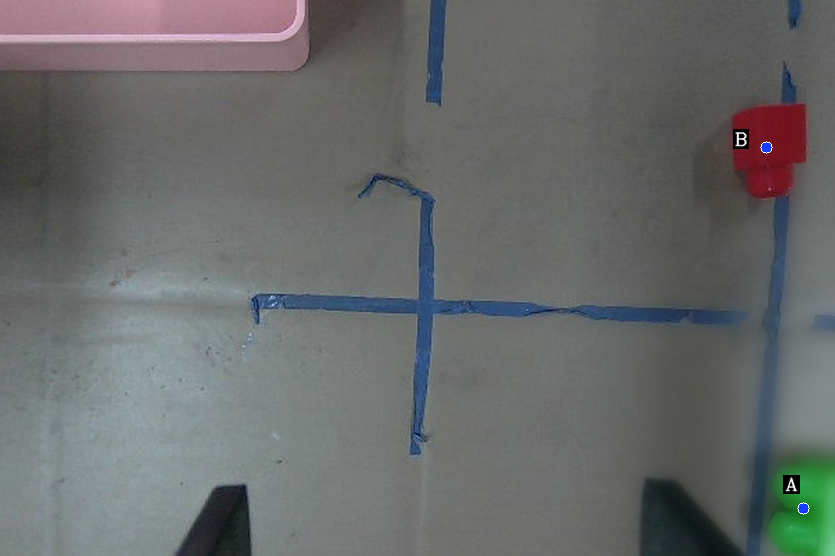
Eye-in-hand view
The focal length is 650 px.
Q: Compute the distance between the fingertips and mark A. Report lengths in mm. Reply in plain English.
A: Mark A is located 389 mm from the end effector's fingertips.
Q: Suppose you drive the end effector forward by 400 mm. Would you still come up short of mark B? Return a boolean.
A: False
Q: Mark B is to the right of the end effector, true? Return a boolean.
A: True
